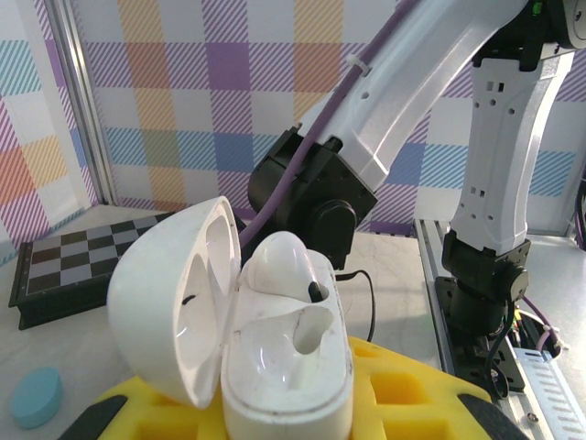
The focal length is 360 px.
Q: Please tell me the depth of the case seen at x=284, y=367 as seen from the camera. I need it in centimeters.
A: About 5.5 centimeters from the camera.
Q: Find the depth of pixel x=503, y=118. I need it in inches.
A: Maybe 12.6 inches.
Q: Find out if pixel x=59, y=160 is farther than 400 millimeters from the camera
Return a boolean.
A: True
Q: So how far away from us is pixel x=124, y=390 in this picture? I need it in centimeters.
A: Close to 6.5 centimeters.
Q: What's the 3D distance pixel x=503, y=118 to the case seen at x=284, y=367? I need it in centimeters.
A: About 34.8 centimeters, straight-line.
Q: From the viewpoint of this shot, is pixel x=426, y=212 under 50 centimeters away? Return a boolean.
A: False
